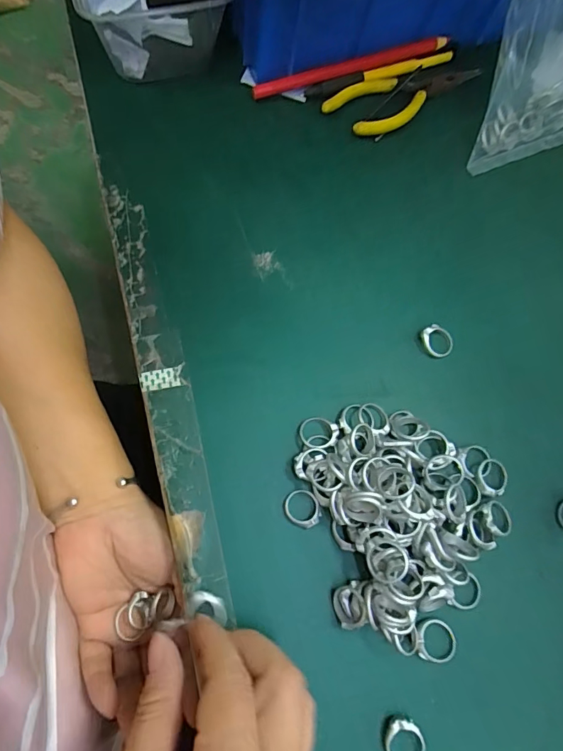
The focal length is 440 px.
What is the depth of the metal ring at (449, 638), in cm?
23.1
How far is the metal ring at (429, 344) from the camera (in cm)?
28.4
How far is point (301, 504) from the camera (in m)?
0.247
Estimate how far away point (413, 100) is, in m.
0.338
